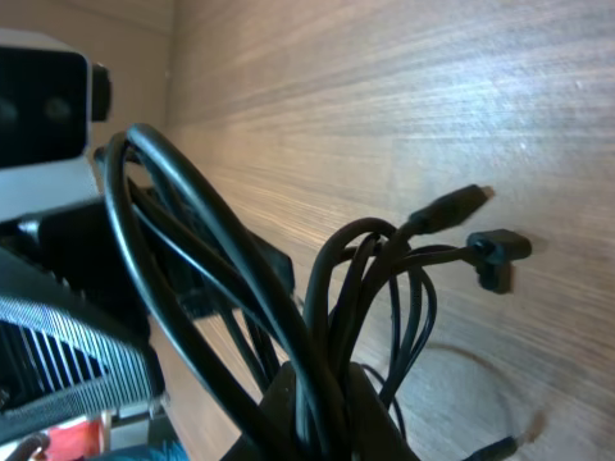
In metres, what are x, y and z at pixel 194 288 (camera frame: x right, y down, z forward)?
(-0.050, 0.026, 0.188)

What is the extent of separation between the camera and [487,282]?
0.755ft

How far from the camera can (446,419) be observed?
0.830 feet

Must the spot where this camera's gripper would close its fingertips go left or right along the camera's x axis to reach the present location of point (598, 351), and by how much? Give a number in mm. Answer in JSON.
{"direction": "right", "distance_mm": 130}

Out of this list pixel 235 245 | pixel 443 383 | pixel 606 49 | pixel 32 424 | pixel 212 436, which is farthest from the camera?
pixel 212 436

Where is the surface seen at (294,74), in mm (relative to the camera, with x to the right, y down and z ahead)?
(-13, -153, 409)

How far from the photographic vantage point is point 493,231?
0.735ft

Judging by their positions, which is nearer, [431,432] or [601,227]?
[601,227]

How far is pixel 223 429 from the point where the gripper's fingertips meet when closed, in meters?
0.52

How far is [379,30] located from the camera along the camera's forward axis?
0.31 m

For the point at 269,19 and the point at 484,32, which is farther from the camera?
the point at 269,19

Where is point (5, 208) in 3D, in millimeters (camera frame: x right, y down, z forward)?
(-111, -8, 157)

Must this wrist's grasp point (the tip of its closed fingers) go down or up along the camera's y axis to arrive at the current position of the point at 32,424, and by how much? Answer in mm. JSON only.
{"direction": "down", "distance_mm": 22}

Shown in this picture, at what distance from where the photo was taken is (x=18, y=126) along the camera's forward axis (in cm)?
14.8

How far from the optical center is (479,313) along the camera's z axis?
23.5 centimetres

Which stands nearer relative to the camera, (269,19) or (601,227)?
(601,227)

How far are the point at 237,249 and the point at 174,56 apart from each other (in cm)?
78.3

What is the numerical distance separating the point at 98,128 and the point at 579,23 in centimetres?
74.9

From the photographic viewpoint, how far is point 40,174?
0.530ft

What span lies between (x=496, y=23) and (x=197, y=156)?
494 mm

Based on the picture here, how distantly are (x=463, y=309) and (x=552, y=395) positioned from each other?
2.51 inches

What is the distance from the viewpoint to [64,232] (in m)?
0.16

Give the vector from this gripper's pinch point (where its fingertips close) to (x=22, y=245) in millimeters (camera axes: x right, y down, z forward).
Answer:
(-106, -29, 58)

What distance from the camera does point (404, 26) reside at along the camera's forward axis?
288 mm

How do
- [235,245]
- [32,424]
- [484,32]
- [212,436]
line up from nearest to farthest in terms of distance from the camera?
[235,245] → [32,424] → [484,32] → [212,436]

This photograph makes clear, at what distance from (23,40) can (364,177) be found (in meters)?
0.23
